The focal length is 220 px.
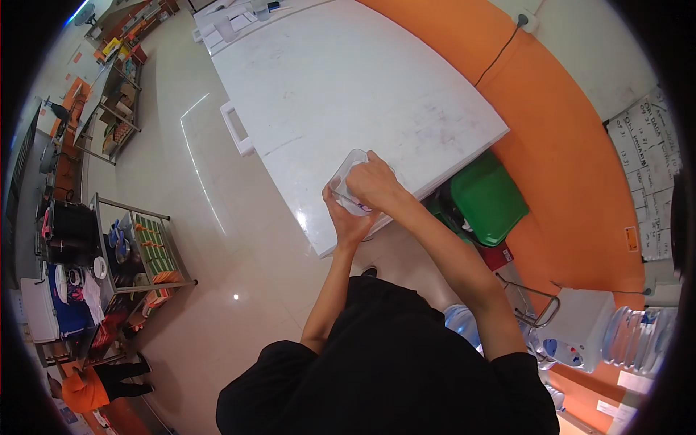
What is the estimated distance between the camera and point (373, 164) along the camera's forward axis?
0.391 meters

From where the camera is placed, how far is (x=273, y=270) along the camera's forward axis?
1.421 metres

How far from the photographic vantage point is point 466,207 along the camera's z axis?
0.922m

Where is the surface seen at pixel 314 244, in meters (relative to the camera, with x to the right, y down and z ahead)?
(-0.089, 0.050, 0.591)

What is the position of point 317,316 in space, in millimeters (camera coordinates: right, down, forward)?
(-62, 187, 430)

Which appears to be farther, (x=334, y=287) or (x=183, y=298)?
(x=183, y=298)

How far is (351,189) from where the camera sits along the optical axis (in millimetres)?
394

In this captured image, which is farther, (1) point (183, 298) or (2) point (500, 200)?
(1) point (183, 298)

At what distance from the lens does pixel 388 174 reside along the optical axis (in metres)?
0.374

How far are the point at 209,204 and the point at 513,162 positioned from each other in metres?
1.984

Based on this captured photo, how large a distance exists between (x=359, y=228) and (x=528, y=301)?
1.647 meters

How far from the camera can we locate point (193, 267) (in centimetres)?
144.4

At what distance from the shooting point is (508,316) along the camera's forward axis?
240 mm

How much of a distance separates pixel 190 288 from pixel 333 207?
5.482 feet

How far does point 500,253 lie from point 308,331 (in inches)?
56.10

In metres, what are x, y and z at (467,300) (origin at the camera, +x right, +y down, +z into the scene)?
(0.196, 0.123, 0.315)

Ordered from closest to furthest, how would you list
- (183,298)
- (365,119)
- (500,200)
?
(365,119) < (500,200) < (183,298)

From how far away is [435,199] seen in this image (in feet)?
3.467

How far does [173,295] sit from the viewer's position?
1321mm

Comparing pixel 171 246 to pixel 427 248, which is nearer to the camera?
pixel 427 248

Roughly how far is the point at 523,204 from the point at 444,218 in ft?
1.527

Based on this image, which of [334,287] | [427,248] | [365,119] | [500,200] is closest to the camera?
[427,248]

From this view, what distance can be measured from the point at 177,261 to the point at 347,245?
5.478 feet
